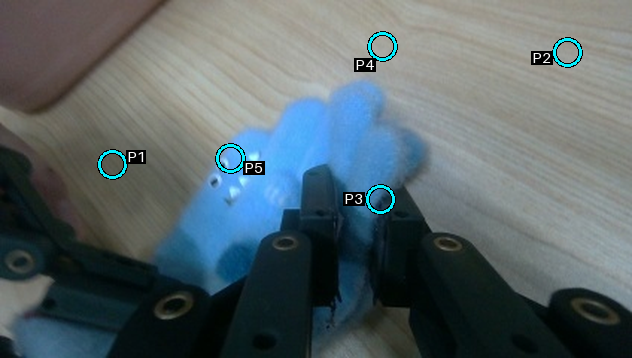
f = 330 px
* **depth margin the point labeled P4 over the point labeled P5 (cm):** 2.5
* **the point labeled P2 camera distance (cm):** 12.3
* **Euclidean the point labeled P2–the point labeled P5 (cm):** 13.5
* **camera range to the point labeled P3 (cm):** 8.3
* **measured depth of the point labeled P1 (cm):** 16.6
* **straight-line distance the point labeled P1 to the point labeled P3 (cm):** 14.8
